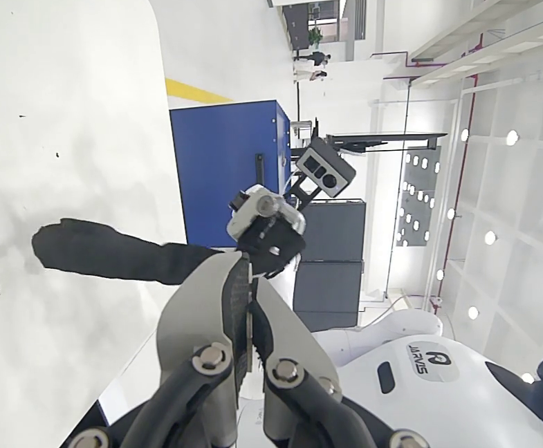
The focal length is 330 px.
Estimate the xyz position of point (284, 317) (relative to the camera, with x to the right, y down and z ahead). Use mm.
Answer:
(5, 32, 110)

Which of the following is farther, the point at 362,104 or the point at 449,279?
the point at 362,104

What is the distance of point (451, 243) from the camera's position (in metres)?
6.88

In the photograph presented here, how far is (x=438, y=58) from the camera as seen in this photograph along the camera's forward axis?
24.275 feet

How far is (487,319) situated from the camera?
556.2 cm

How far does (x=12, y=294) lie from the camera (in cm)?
30.7

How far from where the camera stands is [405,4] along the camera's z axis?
6.96m

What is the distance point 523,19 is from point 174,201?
22.256ft

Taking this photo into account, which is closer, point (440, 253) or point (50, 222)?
point (50, 222)

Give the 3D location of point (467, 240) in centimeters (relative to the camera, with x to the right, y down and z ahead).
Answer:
(370.9, 31.8, 640.9)

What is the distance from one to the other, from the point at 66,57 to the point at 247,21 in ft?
15.40

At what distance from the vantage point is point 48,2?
39.7 cm

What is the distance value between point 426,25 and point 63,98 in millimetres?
8174

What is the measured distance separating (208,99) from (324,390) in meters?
3.08

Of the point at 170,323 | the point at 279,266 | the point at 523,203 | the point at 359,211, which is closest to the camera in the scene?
the point at 170,323

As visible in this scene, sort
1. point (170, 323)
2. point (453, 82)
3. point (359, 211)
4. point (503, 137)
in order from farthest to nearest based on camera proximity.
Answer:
1. point (453, 82)
2. point (503, 137)
3. point (359, 211)
4. point (170, 323)

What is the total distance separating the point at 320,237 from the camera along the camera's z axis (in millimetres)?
4299

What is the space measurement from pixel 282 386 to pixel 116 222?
496 millimetres

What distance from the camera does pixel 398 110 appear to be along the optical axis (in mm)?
7578

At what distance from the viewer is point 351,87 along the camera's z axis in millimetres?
7628

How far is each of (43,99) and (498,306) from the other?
651.1 cm

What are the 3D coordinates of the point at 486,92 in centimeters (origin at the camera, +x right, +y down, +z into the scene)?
(385.2, -234.8, 640.1)

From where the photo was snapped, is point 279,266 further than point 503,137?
No
